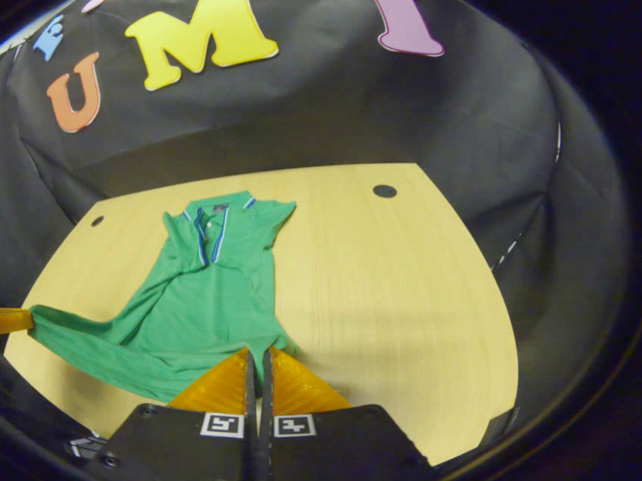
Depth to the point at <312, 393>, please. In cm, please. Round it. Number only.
9
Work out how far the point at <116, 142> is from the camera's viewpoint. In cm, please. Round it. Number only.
45
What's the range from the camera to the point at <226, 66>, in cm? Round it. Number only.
37
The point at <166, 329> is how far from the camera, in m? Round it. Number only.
0.28
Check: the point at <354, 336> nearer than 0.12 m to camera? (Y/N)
N.
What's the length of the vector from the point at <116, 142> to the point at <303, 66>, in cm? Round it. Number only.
56
